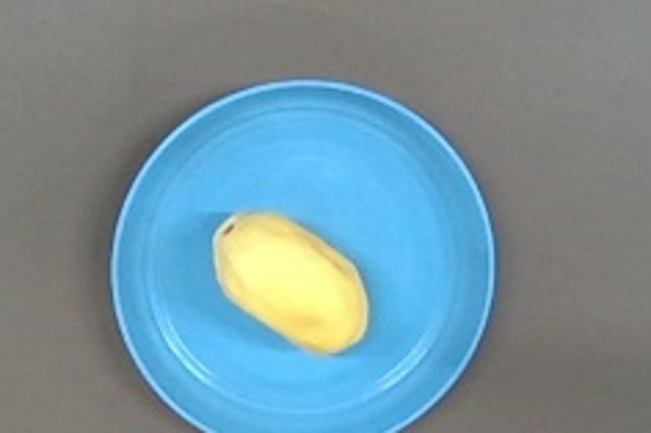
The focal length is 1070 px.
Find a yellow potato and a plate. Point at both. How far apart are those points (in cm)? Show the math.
Yellow potato: pixel (279, 268), depth ≈ 51.5 cm
Plate: pixel (321, 153), depth ≈ 55.6 cm
Gap across the image ≈ 6.5 cm
Depth gap = 55.6 − 51.5 = 4.1 cm
Total distance = √(gap across the image² + depth gap²) = √(6.5² + 4.1²) = 7.7 cm
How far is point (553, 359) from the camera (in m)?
0.596
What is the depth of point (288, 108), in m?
0.549
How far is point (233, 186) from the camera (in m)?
0.558
